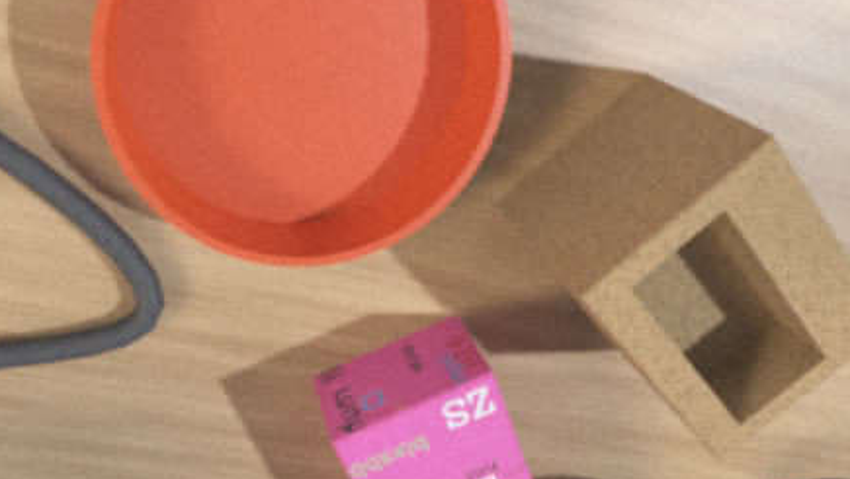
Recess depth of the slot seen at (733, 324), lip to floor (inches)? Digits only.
0.8
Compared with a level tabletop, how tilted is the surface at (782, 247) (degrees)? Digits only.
0
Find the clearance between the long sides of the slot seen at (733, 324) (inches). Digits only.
0.9
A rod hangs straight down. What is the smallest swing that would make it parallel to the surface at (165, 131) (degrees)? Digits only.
90
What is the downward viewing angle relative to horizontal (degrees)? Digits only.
62
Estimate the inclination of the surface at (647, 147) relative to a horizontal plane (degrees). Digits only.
90
